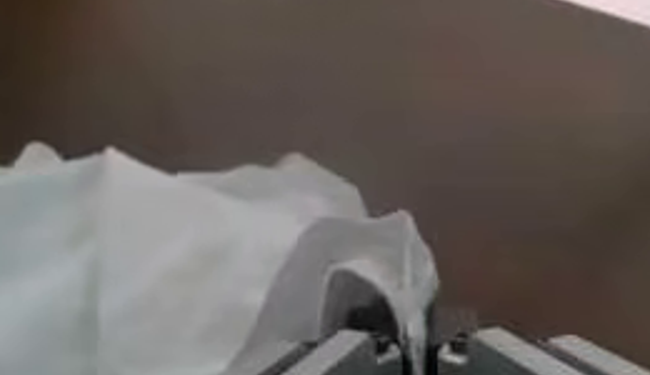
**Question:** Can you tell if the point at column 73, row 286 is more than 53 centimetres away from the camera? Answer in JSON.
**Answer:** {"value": false}

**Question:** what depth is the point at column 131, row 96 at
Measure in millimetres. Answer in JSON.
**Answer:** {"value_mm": 390}

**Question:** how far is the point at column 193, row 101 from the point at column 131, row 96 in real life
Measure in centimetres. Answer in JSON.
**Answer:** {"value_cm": 3.2}

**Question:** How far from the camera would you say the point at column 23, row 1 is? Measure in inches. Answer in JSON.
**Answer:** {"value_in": 15.7}

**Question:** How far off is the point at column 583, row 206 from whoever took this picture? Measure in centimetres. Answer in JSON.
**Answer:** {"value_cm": 53.0}

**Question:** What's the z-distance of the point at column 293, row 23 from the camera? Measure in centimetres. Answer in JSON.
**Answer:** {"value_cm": 50.3}

